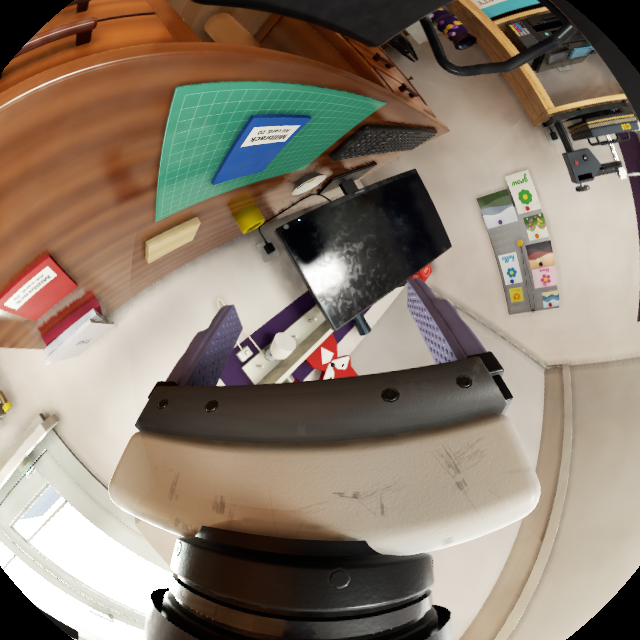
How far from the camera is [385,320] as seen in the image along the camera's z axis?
1367 millimetres

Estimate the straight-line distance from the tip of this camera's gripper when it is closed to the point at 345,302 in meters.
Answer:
0.701

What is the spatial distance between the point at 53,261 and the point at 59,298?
12.7 centimetres

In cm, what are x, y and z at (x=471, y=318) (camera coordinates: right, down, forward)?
(106.0, -1.0, 147.7)

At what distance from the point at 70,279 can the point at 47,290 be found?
45mm

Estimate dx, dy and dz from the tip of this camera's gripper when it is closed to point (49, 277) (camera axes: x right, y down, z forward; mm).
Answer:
(-352, -46, 18)

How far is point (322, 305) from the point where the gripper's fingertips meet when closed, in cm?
66.9

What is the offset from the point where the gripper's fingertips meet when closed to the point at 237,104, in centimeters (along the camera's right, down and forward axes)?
(-8.3, -20.9, 1.5)

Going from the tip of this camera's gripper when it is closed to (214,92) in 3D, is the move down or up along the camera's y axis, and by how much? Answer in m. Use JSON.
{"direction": "up", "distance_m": 0.191}

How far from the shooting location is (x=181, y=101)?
0.121 m

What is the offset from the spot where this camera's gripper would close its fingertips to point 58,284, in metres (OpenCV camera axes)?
(-0.377, -0.042, 0.049)

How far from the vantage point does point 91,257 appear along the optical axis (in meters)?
0.241

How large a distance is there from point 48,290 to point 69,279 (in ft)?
0.133

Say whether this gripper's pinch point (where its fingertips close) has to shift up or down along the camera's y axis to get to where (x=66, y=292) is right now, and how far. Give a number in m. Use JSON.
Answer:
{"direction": "up", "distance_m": 0.035}

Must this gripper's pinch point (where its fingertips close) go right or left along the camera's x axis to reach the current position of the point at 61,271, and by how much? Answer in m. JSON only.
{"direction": "left", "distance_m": 0.346}

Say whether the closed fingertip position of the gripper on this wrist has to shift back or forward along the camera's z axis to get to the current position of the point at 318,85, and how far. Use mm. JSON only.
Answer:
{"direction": "forward", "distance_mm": 41}

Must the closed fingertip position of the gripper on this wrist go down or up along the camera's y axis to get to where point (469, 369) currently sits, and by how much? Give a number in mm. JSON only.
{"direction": "down", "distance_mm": 23}

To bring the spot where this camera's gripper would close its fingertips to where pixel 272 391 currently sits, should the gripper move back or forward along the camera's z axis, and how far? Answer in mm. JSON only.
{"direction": "back", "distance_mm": 87}

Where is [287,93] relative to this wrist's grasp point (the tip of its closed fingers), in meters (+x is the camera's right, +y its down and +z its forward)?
(-0.036, -0.243, 0.034)

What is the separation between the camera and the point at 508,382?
114.1 centimetres
